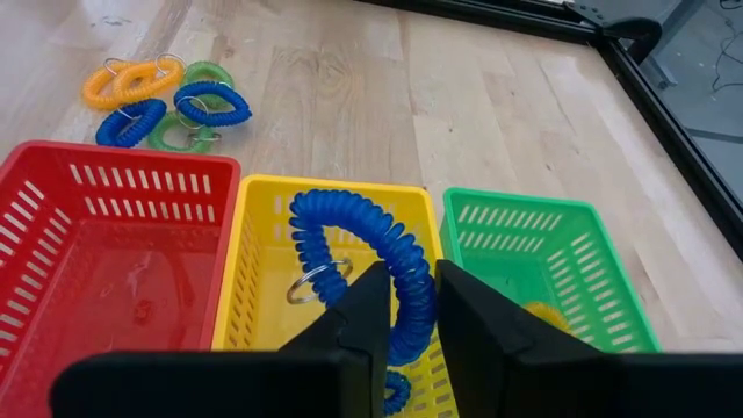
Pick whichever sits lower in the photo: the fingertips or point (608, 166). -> the fingertips
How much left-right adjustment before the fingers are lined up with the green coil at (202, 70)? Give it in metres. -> left by 0.160
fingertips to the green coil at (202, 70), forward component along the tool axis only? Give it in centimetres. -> 24.9
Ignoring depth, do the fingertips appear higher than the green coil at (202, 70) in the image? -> no
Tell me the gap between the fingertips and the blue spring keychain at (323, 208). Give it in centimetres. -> 3.2
